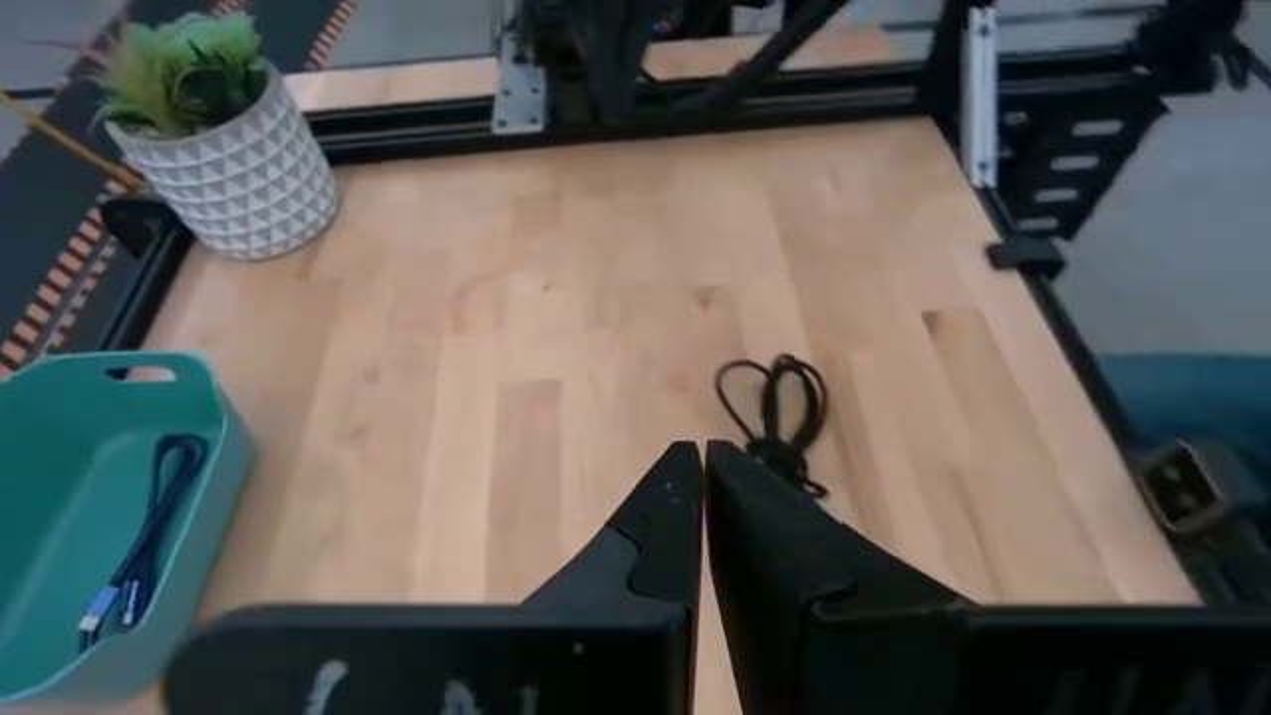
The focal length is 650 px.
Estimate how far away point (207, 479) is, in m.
0.388
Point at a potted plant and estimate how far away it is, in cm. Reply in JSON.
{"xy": [201, 112], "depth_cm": 48.5}
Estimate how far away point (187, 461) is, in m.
0.443
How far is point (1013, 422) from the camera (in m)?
0.439
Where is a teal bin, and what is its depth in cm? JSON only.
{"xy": [86, 420], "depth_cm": 43.8}
